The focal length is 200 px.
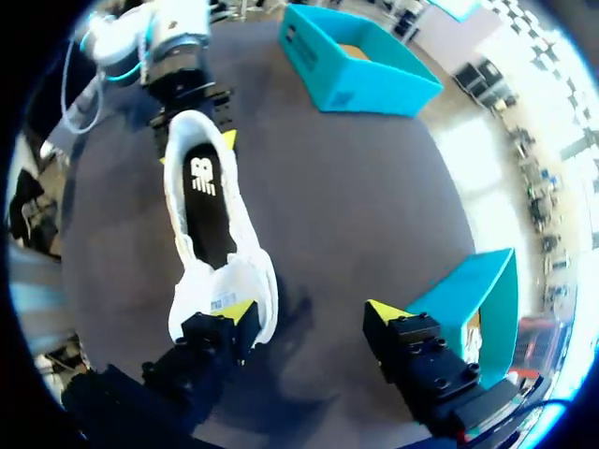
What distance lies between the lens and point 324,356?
0.26 metres

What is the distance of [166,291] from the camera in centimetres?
21.6

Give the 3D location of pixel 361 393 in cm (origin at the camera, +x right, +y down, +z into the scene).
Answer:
(8.8, 29.5, 25.8)

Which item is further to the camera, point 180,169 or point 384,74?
point 384,74

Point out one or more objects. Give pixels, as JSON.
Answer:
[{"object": "tongue", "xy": [220, 291]}]

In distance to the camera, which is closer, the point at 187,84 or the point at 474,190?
the point at 187,84

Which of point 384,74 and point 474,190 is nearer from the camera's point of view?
point 384,74

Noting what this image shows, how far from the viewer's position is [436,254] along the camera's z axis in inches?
14.06

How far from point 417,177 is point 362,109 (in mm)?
194

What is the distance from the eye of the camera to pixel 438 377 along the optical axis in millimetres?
48

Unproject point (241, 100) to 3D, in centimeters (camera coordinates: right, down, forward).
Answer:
(-13.8, -25.3, 30.6)

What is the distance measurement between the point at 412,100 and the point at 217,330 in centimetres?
53.6

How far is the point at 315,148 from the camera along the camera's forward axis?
12.77 inches

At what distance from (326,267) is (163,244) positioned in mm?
248

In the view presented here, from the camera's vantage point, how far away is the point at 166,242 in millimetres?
230

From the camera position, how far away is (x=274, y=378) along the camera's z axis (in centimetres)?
23.2

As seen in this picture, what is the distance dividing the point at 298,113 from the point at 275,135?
7.3 cm

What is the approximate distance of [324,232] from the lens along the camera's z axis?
29.8 cm
